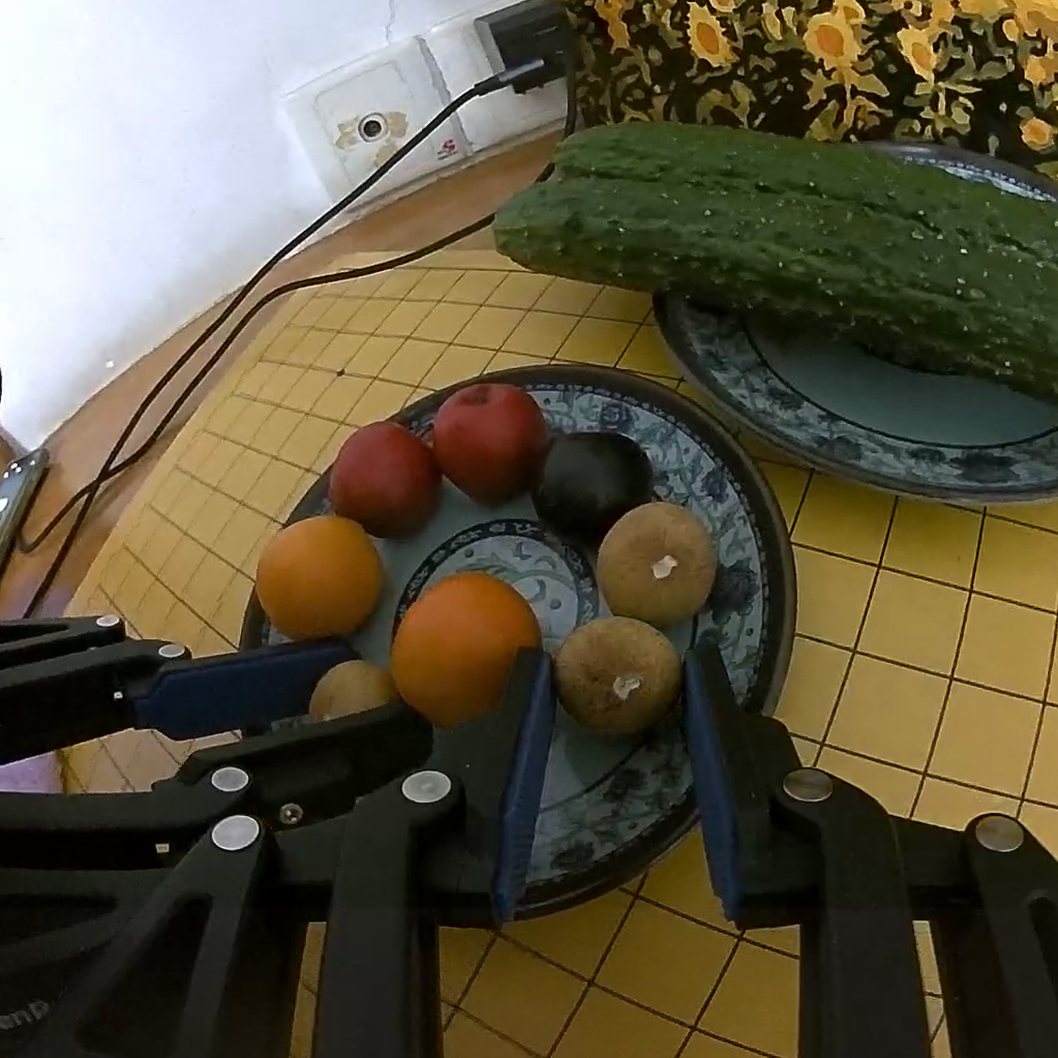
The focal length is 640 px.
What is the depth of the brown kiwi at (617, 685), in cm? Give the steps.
Physical span ≈ 2.2 cm
Opposite edges: (617, 617), (617, 733)
Span in pixels = 733 - 617 = 116 px
Distance from the camera = focal length * physical span / span in pixels = 640 * 2.2 / 116 = 12.1 cm
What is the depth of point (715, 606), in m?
0.140
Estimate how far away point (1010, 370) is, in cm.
11.9
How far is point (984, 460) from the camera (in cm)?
14.1
